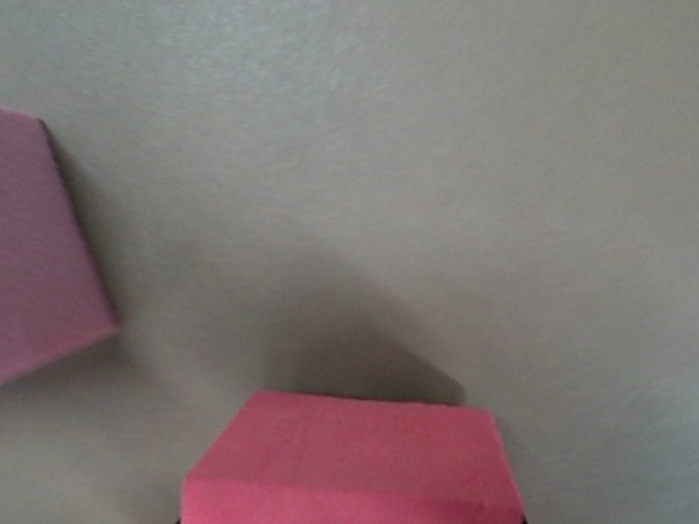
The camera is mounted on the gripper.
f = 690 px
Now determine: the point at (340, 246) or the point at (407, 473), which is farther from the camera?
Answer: point at (340, 246)
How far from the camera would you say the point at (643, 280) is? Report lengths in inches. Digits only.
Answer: 7.0
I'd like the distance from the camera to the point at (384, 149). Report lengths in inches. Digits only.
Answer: 7.2
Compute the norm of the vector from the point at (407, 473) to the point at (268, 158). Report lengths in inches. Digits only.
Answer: 3.6
